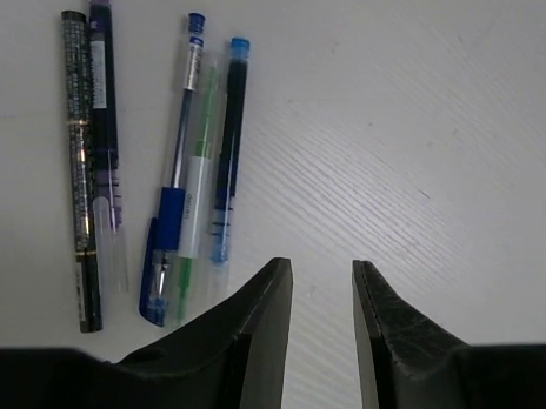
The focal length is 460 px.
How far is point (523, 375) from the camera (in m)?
0.033
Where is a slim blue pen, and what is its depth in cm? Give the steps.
Pixel: (164, 237)
Edge pixels: (149, 320), (203, 16)
Span in pixels = √((203 − 149)² + (320 − 16)²) = 309 px
Actual span ≈ 14.8 cm
Distance = focal length × actual span / span in pixels = 460 × 14.8 / 309 = 22.0 cm
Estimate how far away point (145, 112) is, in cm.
21.7
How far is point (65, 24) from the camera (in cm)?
19.9
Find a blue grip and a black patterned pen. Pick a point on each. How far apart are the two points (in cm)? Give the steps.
Blue grip: pixel (172, 196), depth ≈ 21.6 cm
Black patterned pen: pixel (74, 22), depth ≈ 20.0 cm
Gap in the image plane ≈ 8.4 cm
Depth gap = 21.6 − 20.0 = 1.6 cm
Straight-line distance = √(gap in the image plane² + depth gap²) = √(8.4² + 1.6²) = 8.6 cm
